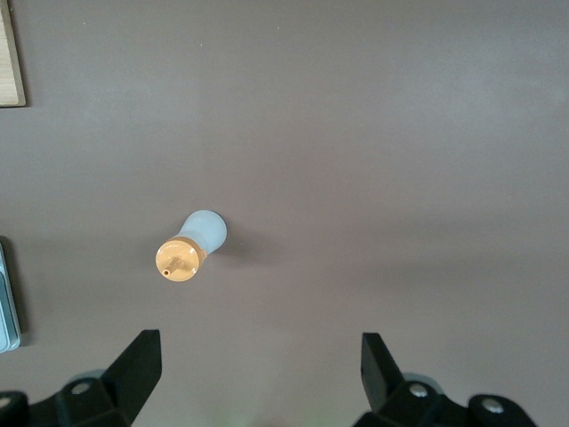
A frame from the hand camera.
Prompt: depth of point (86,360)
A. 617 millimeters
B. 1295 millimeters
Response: A

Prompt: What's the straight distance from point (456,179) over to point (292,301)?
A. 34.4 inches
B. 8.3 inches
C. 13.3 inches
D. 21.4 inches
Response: C

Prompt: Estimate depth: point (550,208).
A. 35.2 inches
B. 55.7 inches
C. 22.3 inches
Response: C

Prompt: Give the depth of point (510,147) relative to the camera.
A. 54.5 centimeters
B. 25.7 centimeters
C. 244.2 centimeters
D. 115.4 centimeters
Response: A

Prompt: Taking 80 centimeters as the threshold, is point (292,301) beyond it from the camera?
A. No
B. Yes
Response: A

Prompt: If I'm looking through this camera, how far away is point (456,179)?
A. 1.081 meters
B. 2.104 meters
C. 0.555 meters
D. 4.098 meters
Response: C

